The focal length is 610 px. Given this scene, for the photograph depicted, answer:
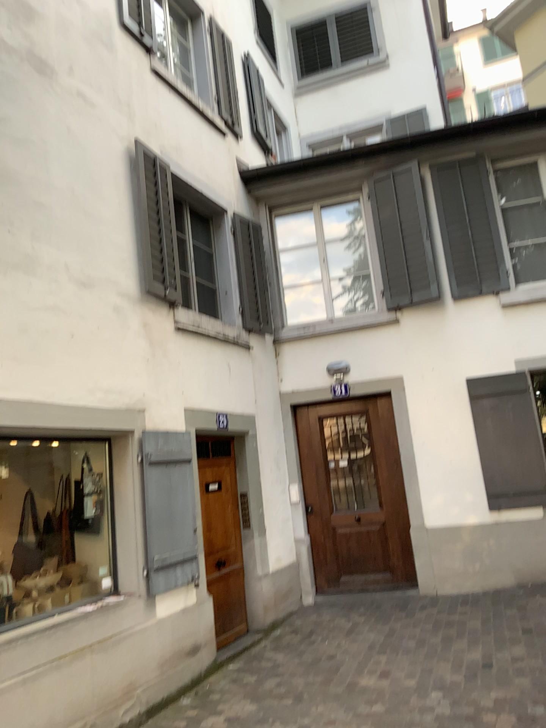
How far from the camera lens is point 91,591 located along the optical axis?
169 inches

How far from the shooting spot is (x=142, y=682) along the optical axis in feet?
13.9

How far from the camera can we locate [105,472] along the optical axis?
4.64 metres

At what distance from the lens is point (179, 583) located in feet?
15.6

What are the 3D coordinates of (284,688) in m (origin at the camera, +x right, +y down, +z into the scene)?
(0.07, 2.32, 4.31)

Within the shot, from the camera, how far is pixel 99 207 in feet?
15.6

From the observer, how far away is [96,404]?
4.29 m

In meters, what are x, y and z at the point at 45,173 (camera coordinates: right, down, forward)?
(-1.60, -1.32, 4.25)

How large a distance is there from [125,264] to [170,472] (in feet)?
5.61

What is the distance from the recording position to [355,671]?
4449mm

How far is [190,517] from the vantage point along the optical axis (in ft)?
16.2

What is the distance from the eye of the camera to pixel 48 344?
3.98 meters

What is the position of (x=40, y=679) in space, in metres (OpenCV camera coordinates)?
(-1.33, 1.81, 3.45)

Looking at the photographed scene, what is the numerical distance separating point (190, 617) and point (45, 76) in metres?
4.24

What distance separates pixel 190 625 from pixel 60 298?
9.03 feet
